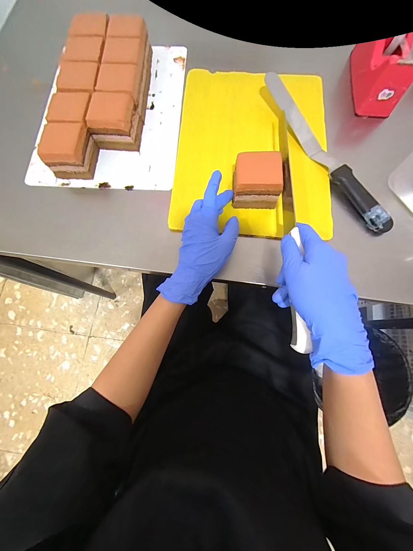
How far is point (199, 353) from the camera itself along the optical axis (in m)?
0.398

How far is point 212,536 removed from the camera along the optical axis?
0.163 metres

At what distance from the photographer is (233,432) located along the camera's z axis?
336 mm

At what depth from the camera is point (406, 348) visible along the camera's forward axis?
30.88 inches

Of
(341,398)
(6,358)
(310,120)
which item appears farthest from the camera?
(6,358)

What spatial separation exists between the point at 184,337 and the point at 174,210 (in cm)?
23.5

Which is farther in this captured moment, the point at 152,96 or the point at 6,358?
the point at 6,358

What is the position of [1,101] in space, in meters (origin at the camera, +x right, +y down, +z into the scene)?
(-0.433, -0.367, 0.456)

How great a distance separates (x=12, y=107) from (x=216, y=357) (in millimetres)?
696

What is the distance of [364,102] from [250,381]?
518 mm

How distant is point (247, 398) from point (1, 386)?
1.202 meters

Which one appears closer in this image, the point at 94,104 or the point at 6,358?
the point at 94,104

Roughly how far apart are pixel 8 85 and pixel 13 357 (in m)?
1.063

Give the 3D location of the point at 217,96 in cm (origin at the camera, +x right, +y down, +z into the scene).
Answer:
(1.9, -32.8, 39.6)

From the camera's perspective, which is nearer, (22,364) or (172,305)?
(172,305)

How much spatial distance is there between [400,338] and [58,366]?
4.703 ft

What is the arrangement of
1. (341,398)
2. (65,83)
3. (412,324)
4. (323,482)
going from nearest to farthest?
(341,398) → (323,482) → (65,83) → (412,324)

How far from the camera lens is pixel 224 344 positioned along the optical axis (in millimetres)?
399

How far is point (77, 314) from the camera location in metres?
1.043

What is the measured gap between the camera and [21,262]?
617mm

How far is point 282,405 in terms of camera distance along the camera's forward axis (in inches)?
13.90

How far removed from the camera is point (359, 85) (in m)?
0.381

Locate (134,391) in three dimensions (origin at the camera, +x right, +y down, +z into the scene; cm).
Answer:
(-9.0, 14.4, 26.8)
